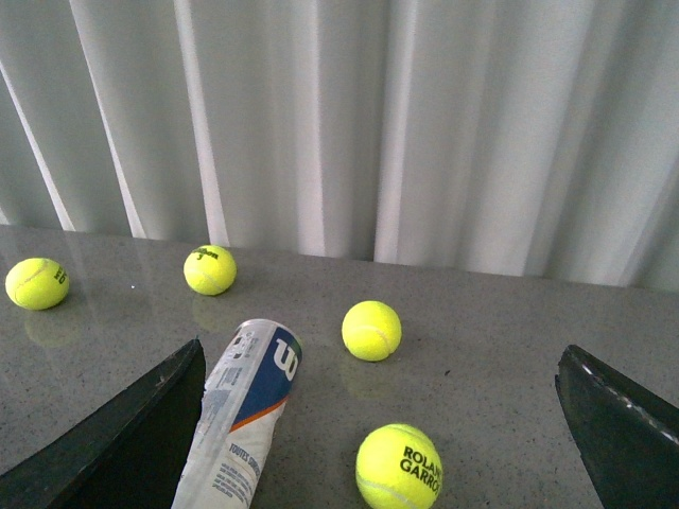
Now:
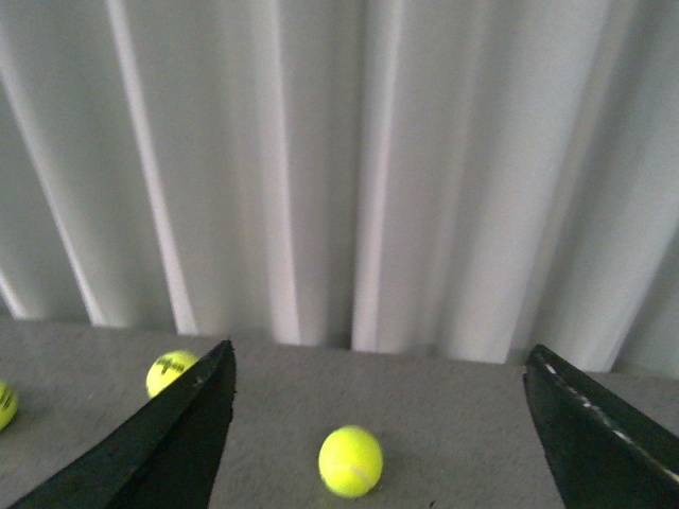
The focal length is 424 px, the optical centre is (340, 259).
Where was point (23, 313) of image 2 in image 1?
[72, 226]
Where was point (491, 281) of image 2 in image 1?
[510, 186]
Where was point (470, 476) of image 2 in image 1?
[484, 355]
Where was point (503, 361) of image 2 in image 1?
[520, 273]
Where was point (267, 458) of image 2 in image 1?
[294, 334]
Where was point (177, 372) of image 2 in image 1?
[212, 259]
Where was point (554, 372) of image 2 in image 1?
on the gripper
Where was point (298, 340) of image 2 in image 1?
[323, 252]
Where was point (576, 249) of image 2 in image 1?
[594, 156]
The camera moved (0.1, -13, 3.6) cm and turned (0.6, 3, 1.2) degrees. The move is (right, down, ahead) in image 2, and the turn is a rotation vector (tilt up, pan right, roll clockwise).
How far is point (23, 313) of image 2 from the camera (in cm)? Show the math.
Same point in image 1: (72, 226)
Lens distortion: small
Without the rotation = (72, 226) rotated by (-0.6, -3, -1.2) degrees = (39, 235)
Shift in y = 235 - 313 = -78 px
Pixels from centre = 235 - 259 = -24 px
Depth = (focal length · move down - pixels from centre · move ahead) / shift = (424 · (-13) - (-24) · 3.6) / (-78) = (-5512 - (-86.4)) / (-78) = -5425.6 / (-78) = 69.6 cm
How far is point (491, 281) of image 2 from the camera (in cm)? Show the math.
Same point in image 1: (510, 186)
Lens distortion: small
Without the rotation = (510, 186) rotated by (-0.6, -3, -1.2) degrees = (483, 189)
Shift in y = 189 - 281 = -92 px
Pixels from centre = 189 - 259 = -70 px
Depth = (focal length · move down - pixels from centre · move ahead) / shift = (424 · (-13) - (-70) · 3.6) / (-92) = (-5512 - (-252)) / (-92) = -5260 / (-92) = 57.2 cm
